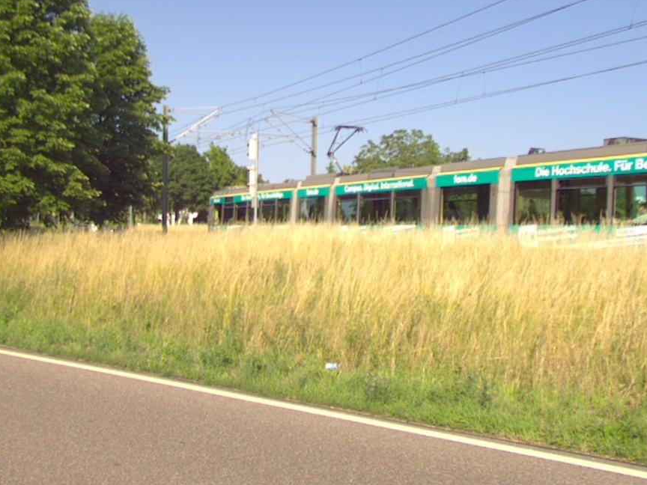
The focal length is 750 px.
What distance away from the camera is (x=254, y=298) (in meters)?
11.3

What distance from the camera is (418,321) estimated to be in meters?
8.25

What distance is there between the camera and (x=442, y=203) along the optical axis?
85.1ft

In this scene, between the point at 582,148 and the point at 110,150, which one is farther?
the point at 110,150

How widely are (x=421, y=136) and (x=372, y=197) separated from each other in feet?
177

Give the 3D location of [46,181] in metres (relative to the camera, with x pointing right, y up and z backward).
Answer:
(-8.98, 1.91, -23.14)

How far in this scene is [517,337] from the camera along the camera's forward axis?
815 cm

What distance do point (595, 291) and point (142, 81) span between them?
25706 mm

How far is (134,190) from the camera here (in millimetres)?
29312

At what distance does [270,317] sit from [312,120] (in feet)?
111

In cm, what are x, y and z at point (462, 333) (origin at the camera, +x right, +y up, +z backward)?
(139, -91, -812)

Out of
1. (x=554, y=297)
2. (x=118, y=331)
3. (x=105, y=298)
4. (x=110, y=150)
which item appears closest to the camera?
(x=554, y=297)

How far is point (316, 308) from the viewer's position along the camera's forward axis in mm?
9587

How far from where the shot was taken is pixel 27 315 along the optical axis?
36.8ft

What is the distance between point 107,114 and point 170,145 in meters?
7.35

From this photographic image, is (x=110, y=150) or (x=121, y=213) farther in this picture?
(x=121, y=213)

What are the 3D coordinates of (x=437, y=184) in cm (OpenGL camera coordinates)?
(375, 193, -2623)

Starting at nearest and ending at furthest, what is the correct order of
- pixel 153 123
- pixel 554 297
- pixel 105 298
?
1. pixel 554 297
2. pixel 105 298
3. pixel 153 123

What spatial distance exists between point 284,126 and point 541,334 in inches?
1342

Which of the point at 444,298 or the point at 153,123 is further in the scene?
the point at 153,123

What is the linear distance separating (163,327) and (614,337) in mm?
5353

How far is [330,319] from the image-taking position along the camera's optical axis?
29.8ft

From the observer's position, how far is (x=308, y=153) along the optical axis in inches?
1654
